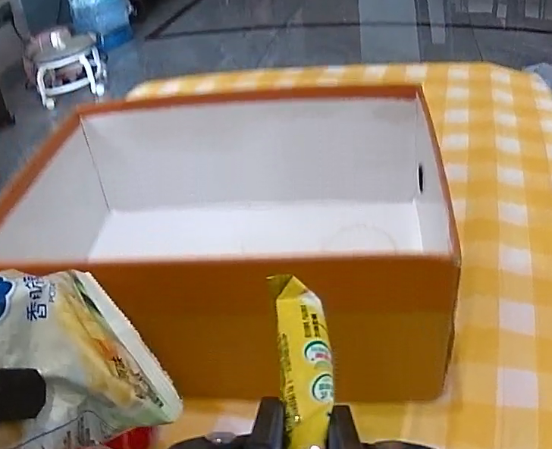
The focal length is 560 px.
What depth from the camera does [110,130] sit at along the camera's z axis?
1.595 feet

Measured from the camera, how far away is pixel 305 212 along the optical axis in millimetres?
500

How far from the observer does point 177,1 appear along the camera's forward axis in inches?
119.94

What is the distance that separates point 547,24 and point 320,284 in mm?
2452

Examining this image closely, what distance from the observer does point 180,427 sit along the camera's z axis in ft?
1.108

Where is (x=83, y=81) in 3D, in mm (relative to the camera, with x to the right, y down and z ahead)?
(-724, -546, 2013)

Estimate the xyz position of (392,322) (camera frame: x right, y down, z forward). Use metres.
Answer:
(0.061, 0.051, 0.291)

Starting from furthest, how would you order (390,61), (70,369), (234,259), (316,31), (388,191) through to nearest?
(316,31) > (390,61) > (388,191) > (234,259) > (70,369)

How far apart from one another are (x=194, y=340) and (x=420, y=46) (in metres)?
1.986

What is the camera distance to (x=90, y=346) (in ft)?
0.631

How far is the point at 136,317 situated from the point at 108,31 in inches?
94.44

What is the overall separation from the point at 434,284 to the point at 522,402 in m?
0.117

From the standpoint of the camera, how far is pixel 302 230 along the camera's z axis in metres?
0.481

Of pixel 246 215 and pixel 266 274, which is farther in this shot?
pixel 246 215

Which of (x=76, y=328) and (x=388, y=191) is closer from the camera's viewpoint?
(x=76, y=328)

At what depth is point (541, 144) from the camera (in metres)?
0.559

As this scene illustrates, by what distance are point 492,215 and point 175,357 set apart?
0.296 metres

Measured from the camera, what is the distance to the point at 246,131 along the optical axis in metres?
0.473

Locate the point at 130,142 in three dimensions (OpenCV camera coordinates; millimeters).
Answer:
(-129, -74, 491)

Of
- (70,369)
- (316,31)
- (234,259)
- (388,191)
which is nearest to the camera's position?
(70,369)

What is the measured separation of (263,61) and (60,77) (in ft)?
2.545

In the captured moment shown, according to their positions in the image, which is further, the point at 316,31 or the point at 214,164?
the point at 316,31

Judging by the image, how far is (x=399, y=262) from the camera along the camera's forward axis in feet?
0.877
